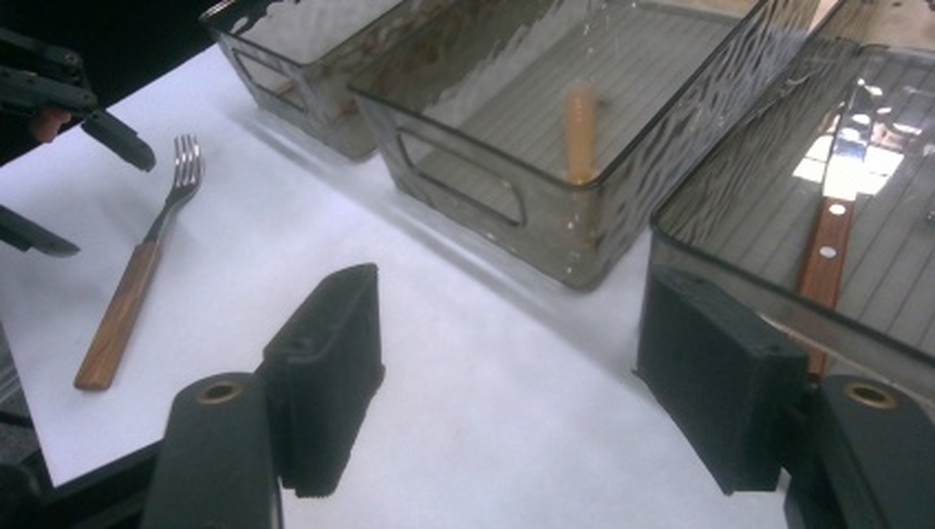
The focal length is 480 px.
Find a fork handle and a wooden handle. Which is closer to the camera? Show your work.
Fork handle: at (102, 358), depth ≈ 26.4 cm
Wooden handle: at (823, 265), depth ≈ 20.7 cm
Depths: 20.7 < 26.4
Closer: wooden handle
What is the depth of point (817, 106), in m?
0.271
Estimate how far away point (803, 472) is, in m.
0.065
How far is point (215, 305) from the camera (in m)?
0.284
